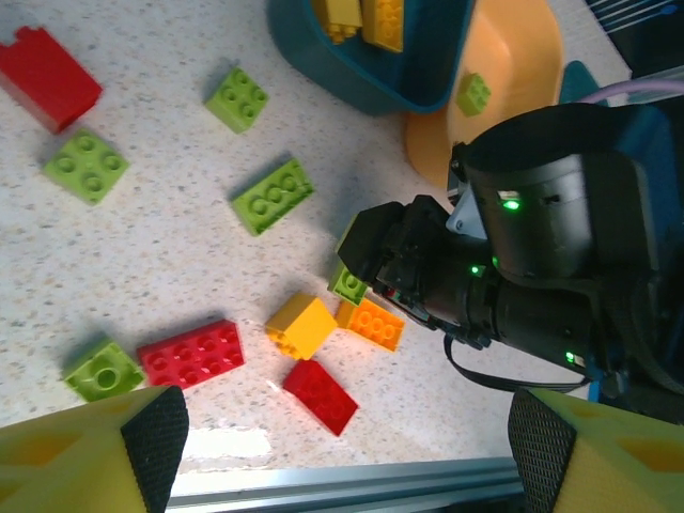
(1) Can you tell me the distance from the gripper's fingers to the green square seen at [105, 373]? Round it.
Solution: About 0.21 meters
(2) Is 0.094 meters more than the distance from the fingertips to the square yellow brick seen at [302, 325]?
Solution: No
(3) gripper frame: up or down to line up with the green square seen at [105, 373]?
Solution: Down
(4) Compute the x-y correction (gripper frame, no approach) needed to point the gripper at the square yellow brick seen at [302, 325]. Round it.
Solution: Left by 0.03 meters, down by 0.11 meters
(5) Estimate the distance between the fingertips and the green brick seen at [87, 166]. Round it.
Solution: About 0.22 meters
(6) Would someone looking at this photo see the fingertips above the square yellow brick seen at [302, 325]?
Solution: No
